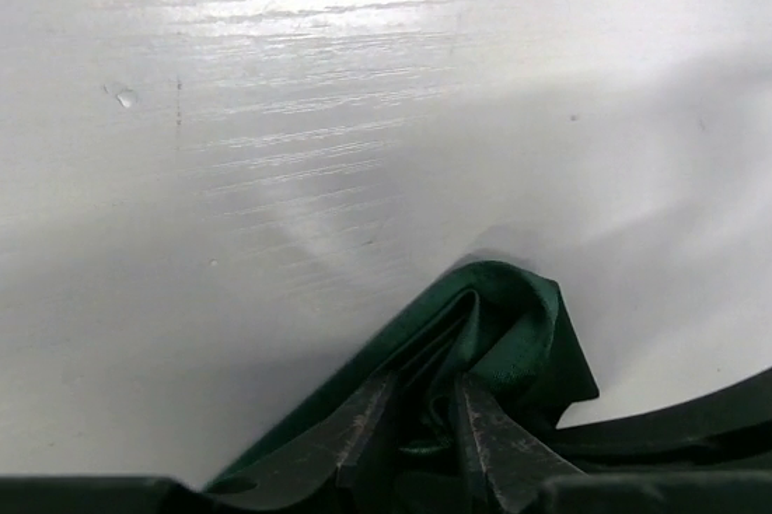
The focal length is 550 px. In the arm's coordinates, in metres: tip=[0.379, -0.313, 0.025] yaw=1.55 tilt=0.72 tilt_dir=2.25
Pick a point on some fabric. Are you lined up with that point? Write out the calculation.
Fabric: pixel (491, 321)
Spot straight below the gripper: (425, 381)
Error right in the image ≈ 0.022 m
Error up in the image ≈ 0.011 m
Image right, in the arm's axes = (cos(yaw), sin(yaw)) = (cos(1.55), sin(1.55)) = (0.021, 1.000)
Image up, in the arm's axes = (-sin(yaw), cos(yaw)) = (-1.000, 0.021)
Move = error right × image right + error up × image up = 0.022 × (0.021, 1.000) + 0.011 × (-1.000, 0.021) = (-0.011, 0.022) m
Target = tip + move = (0.379, -0.313) + (-0.011, 0.022) = (0.368, -0.291) m
Distance to move = √((-0.011)² + 0.022²) = 0.025 m
Lined up (within 0.02 m)? 0.025 ≥ 0.02, so no
